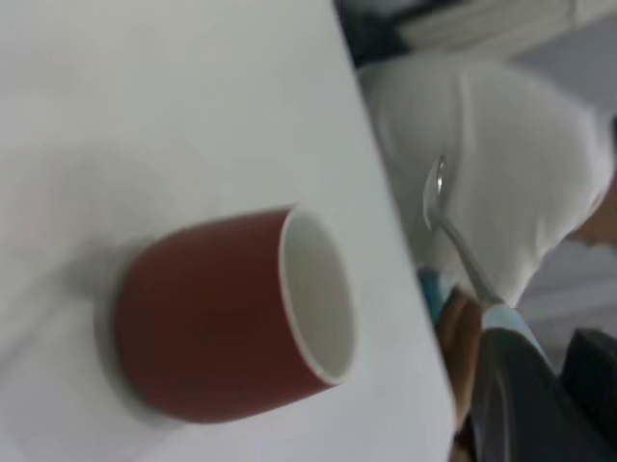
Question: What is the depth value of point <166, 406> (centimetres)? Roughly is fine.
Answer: Roughly 26 centimetres

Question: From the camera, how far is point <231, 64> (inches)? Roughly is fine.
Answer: Roughly 17 inches

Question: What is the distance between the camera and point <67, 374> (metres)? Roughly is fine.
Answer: Roughly 0.23 metres

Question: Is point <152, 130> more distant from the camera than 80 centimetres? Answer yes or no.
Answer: No

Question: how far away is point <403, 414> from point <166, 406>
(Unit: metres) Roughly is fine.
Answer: Roughly 0.36 metres

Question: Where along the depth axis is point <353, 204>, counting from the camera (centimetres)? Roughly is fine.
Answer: Roughly 59 centimetres

